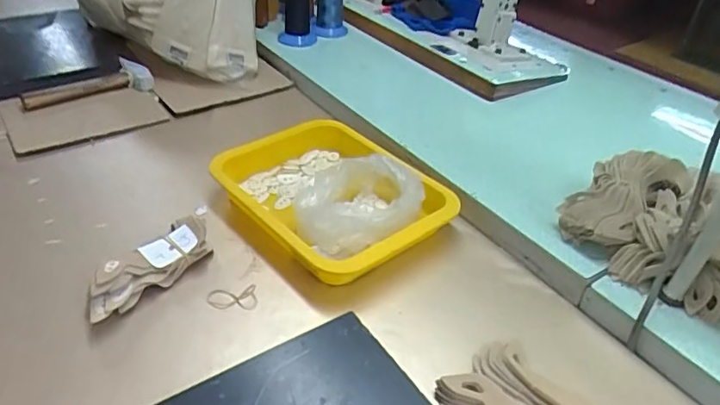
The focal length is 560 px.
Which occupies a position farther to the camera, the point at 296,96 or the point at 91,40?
the point at 91,40

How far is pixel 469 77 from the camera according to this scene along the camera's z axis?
0.89 meters

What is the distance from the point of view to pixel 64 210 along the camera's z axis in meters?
0.64

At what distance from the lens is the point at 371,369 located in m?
0.46

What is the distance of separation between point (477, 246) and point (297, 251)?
7.98 inches

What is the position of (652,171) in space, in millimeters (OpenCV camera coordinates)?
(300, -32, 571)

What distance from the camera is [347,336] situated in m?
0.49

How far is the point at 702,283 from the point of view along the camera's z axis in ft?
1.69

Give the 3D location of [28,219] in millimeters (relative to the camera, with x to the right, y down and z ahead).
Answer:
(-370, 19, 623)

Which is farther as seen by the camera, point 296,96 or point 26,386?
point 296,96

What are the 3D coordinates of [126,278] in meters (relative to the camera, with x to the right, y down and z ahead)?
(-0.219, 0.071, 0.521)

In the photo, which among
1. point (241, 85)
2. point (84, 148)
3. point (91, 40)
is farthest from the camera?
point (91, 40)

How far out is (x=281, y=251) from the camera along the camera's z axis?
1.876 feet

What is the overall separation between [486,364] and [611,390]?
0.338 ft

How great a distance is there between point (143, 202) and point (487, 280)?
0.41 meters

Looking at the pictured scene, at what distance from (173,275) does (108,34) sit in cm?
62.6

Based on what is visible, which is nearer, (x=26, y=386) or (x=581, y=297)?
(x=26, y=386)

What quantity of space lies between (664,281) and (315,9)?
73.0 centimetres

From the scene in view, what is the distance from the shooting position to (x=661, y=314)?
51.3cm

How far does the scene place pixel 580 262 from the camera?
1.851 feet

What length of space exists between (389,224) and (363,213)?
0.03 metres

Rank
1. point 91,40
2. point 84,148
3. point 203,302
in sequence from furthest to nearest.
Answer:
point 91,40 → point 84,148 → point 203,302

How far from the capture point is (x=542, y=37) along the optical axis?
3.474 ft
